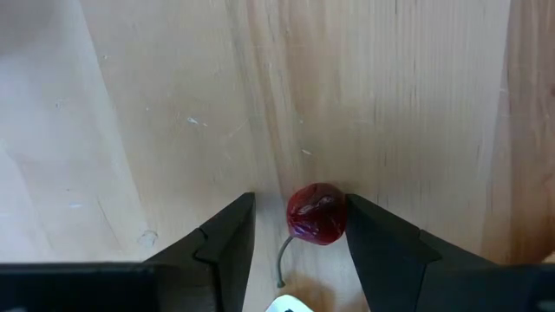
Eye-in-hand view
[request] What's the depth of pixel (251, 56) in this frame?
Options: 0.18 m | 0.09 m | 0.06 m | 0.13 m
[reply] 0.09 m
[request] What's the depth of the stem at (280, 257) in this frame?
Options: 0.11 m | 0.18 m
[reply] 0.11 m
[request] What's the depth of pixel (33, 273) in this frame?
Options: 0.03 m | 0.06 m
[reply] 0.03 m
[request] What's the depth of pixel (5, 138) in this frame?
Options: 0.05 m | 0.10 m | 0.02 m | 0.20 m
[reply] 0.10 m
[request] What's the depth of pixel (312, 99) in this frame?
Options: 0.04 m | 0.09 m | 0.06 m | 0.14 m
[reply] 0.09 m
[request] What's the depth of pixel (120, 20) in this frame?
Options: 0.09 m | 0.16 m | 0.31 m
[reply] 0.09 m
